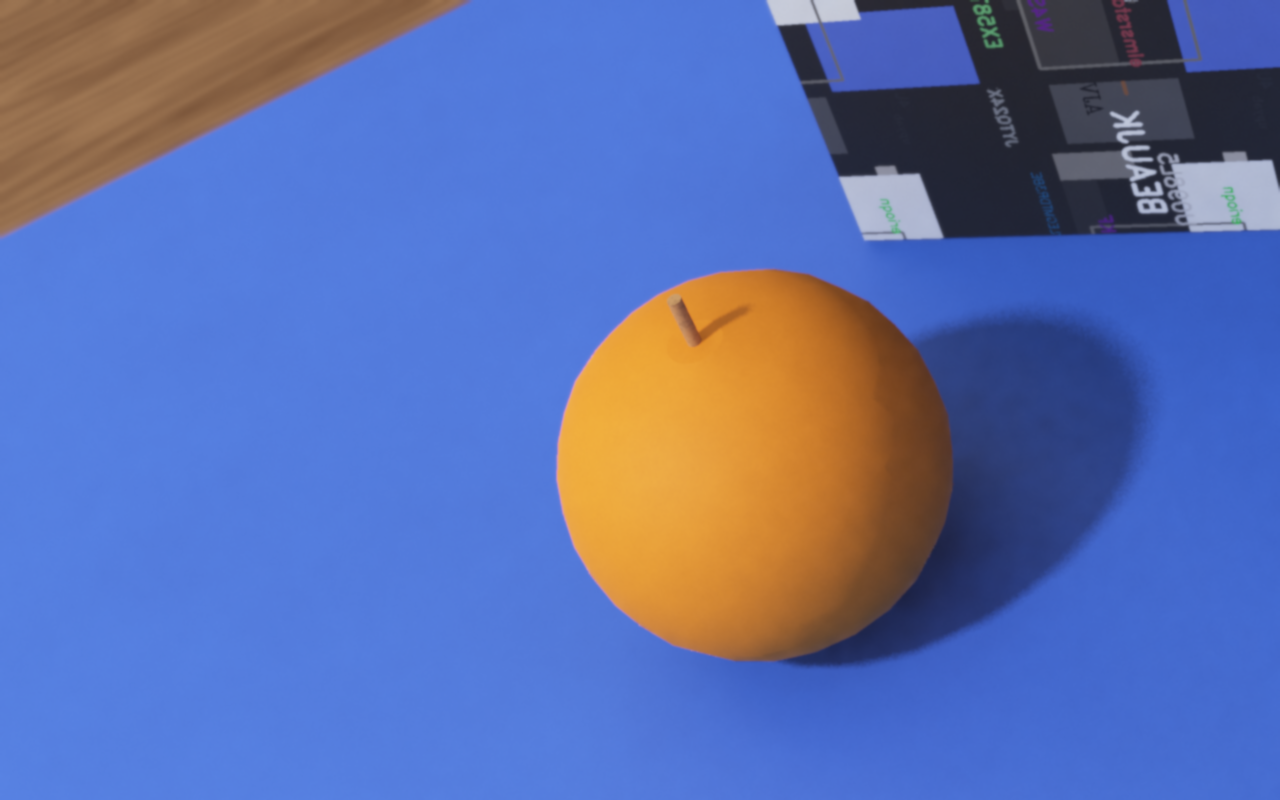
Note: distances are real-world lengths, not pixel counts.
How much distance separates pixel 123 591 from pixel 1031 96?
21.0cm

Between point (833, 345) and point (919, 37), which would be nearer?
point (833, 345)

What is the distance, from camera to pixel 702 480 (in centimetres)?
41.4

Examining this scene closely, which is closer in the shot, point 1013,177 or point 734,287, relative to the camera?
point 734,287

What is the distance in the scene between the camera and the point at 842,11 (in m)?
0.475

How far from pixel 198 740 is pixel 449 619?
54 millimetres

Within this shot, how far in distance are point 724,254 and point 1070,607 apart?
0.418 feet

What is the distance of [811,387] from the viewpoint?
0.416 m

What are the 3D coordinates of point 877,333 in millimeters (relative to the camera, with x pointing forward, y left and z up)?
(429, -40, 11)

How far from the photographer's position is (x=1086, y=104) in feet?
1.554

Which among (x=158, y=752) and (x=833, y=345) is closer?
(x=833, y=345)

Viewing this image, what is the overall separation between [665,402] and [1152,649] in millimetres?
92

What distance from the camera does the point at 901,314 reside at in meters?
0.504

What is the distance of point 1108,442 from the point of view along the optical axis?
46.3cm

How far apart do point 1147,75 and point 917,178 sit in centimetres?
5.6

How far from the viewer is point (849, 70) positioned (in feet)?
1.594

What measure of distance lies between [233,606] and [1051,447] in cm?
16.7

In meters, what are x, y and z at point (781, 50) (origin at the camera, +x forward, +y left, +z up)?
(0.575, -0.032, 0.078)

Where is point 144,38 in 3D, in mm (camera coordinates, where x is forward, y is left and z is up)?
(1993, 384, 280)

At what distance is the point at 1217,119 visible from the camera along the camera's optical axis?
18.36 inches

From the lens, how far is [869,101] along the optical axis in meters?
0.491
